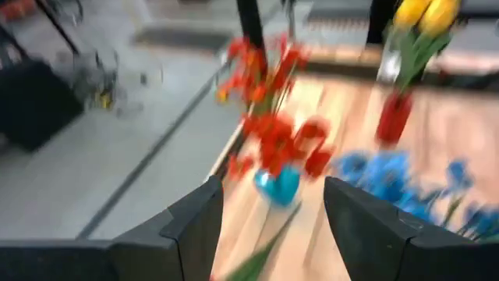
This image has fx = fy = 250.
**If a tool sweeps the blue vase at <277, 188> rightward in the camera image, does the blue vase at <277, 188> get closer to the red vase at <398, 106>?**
Yes.

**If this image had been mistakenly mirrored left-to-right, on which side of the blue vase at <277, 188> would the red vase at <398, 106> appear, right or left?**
Left.

